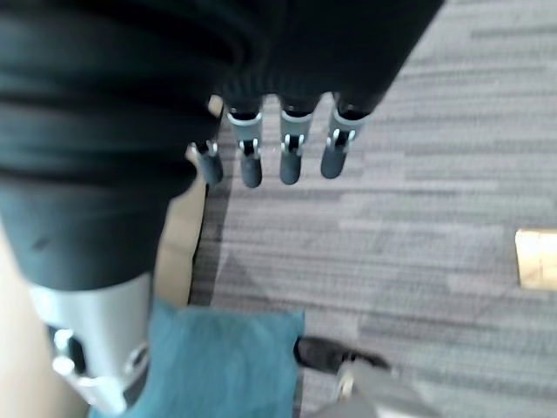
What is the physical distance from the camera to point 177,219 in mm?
626

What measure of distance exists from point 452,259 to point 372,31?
1.997 ft

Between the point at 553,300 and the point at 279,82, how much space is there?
68.2cm

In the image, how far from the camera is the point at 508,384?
1.546ft

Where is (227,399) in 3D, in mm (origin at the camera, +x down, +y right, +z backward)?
(244, -52, -381)

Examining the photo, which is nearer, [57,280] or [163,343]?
[57,280]

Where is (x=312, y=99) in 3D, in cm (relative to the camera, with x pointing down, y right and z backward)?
(-5.0, 1.9, -11.2)

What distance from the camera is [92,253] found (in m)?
0.062

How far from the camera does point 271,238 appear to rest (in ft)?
2.150

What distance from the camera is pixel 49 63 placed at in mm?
43

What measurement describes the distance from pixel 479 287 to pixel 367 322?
0.712ft

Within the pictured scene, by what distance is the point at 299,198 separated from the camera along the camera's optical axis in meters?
0.667

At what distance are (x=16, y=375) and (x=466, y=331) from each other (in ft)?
2.302

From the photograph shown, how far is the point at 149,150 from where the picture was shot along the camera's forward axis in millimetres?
58

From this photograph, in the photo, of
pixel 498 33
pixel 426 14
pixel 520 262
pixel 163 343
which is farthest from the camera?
pixel 498 33

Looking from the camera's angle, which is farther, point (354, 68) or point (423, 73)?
point (423, 73)

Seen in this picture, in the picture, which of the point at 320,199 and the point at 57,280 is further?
the point at 320,199

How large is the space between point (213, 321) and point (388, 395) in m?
0.248

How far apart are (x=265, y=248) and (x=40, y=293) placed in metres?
0.590

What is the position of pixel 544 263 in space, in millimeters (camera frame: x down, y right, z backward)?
(76, 518, -506)

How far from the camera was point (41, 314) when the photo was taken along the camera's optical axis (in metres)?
0.068

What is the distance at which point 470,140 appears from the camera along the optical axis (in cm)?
60.0

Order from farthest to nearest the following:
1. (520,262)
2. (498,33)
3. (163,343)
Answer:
1. (498,33)
2. (520,262)
3. (163,343)
